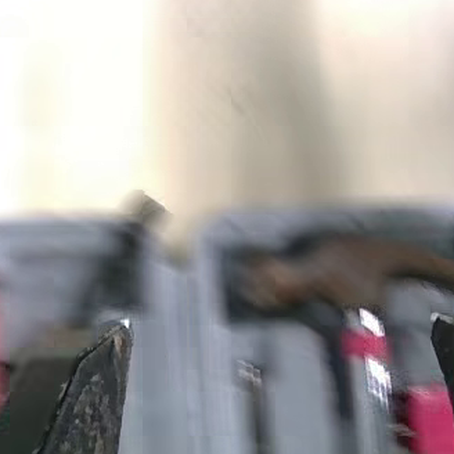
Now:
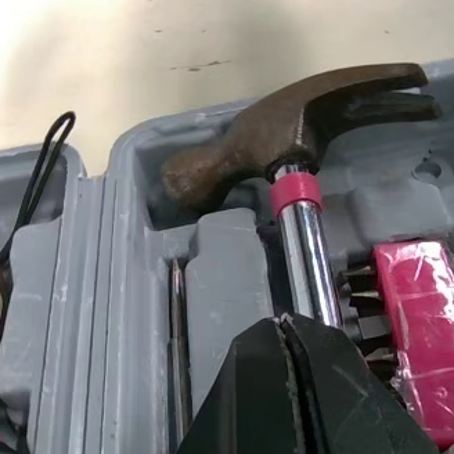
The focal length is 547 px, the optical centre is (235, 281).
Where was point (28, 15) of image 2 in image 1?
[94, 14]
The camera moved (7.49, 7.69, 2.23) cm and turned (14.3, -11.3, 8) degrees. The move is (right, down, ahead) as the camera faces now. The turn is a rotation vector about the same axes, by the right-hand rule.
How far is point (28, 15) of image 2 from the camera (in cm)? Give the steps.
In image 1: (94, 14)
Lens distortion: small
Corrected for the turn = (94, 14) rotated by (-14.3, 11.3, -8) degrees = (189, 185)
Parallax in y = 185 - 15 = 170 px
Pixels from centre = 185 - 281 = -96 px
Depth = (focal length * move down - pixels from centre * move ahead) / parallax = (547 * 7.69 - (-96) * 2.23) / 170 = (4206.43 - (-214.08)) / 170 = 4420.51 / 170 = 26.0 cm
